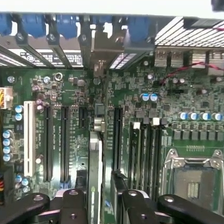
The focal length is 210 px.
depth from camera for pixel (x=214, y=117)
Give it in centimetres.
The estimated depth of pixel (x=214, y=117) from the camera is 25.4 centimetres.
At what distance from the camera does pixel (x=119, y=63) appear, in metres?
From the viewpoint of this photo, pixel (x=119, y=63) is 0.195 metres away.
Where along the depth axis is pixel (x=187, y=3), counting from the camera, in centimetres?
Pixel (x=187, y=3) has a depth from the camera of 9.4 centimetres.
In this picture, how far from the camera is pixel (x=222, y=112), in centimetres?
The camera is separated from pixel (x=222, y=112) by 26.0 centimetres.
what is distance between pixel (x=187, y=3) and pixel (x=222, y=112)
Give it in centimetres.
As the crow flies, pixel (x=187, y=3) to pixel (x=222, y=112) is 19.8 centimetres.
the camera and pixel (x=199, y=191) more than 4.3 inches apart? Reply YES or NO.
YES
